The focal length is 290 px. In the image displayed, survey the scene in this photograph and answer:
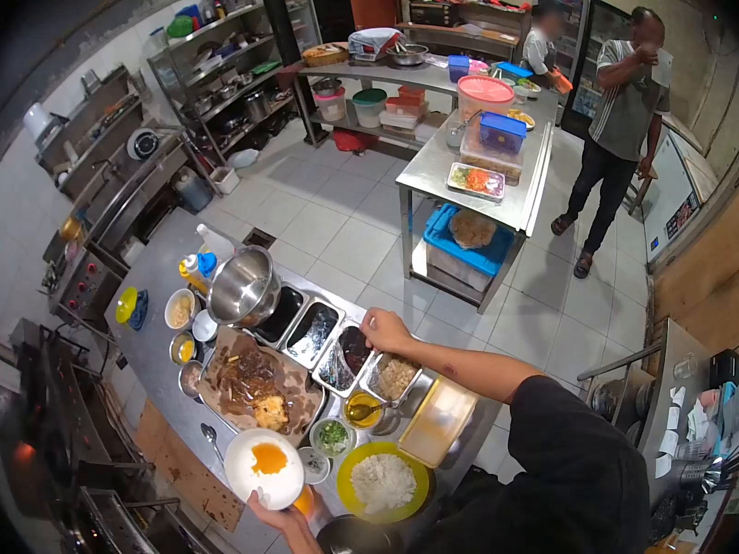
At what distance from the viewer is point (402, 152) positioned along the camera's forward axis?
213.4 centimetres

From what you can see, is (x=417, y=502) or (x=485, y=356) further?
(x=417, y=502)

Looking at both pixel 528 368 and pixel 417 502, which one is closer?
pixel 528 368

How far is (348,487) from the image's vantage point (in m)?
0.54

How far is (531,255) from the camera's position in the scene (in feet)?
5.10

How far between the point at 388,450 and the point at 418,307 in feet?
3.39

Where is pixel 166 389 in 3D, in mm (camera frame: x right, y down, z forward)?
(-680, 376, 718)

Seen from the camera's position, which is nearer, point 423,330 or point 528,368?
point 528,368

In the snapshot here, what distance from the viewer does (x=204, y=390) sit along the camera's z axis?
2.151ft

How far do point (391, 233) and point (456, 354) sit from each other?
55.20 inches

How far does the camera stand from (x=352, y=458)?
0.58 metres

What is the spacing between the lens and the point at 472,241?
3.983 feet

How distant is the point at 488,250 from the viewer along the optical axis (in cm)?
126.7

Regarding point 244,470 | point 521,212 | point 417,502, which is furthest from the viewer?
point 521,212

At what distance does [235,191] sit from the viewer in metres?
2.14

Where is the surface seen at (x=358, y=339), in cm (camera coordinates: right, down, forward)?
(-2.9, 16.3, 73.5)

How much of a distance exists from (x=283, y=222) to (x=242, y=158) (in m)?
0.83

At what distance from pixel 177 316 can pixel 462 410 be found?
0.90 metres

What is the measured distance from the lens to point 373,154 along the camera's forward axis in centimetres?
212.9

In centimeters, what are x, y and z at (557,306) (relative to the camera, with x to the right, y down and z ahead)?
(109.3, 16.9, 138.8)

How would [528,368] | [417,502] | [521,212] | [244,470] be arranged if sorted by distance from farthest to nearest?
1. [521,212]
2. [417,502]
3. [244,470]
4. [528,368]

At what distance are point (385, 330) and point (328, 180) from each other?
1.76 metres

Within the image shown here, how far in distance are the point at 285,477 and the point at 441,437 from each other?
13.35 inches
